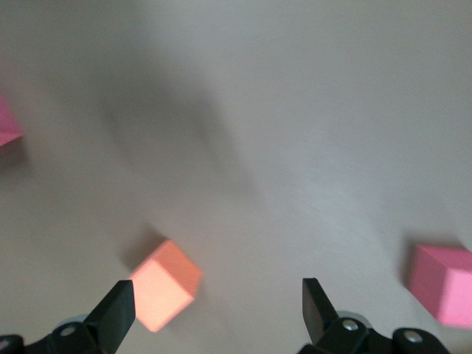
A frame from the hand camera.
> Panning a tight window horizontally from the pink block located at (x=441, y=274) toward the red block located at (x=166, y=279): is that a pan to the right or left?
left
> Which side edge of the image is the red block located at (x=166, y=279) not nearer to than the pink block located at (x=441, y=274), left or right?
right
